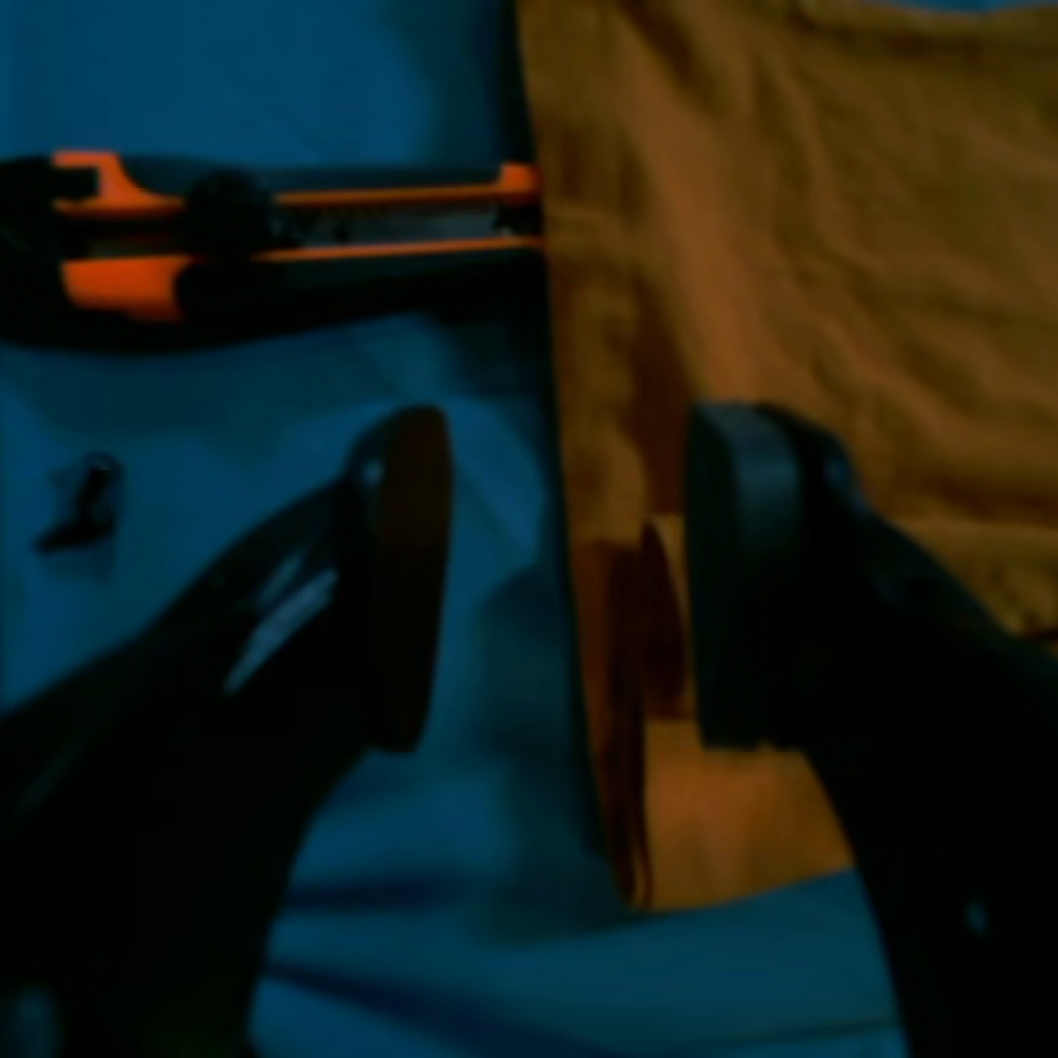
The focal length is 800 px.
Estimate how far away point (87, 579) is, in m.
0.195
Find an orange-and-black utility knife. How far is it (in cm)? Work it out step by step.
Position in the image: (157, 240)
Edges: (249, 317), (253, 169)
Apparent size = sqrt((253 - 249)^2 + (317 - 169)^2) = 148 px
Actual size: about 3.5 cm
Depth = focal length * actual size / apparent size = 800 * 3.5 / 148 = 18.9 cm
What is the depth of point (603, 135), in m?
0.209
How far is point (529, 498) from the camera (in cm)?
21.3
